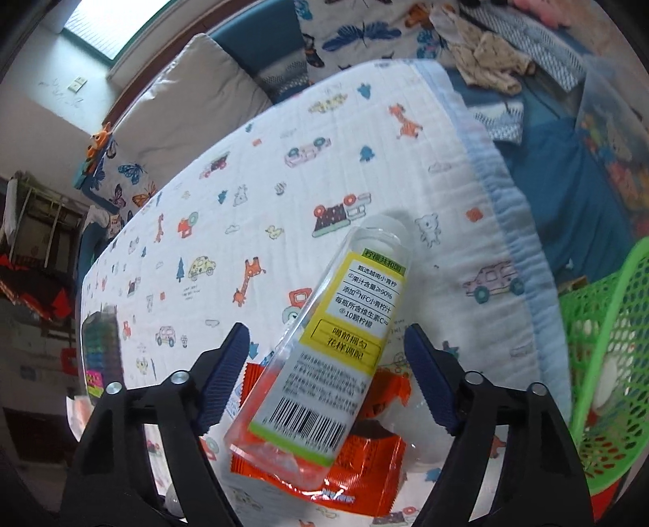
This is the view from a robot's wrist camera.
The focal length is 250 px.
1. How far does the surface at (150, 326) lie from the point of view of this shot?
approximately 11.6 in
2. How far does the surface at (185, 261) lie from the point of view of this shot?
approximately 11.3 in
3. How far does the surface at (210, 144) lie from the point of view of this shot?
approximately 30.9 in
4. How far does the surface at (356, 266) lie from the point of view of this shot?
approximately 5.0 in
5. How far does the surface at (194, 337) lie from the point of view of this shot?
approximately 9.9 in
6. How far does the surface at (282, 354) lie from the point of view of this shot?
approximately 3.8 in
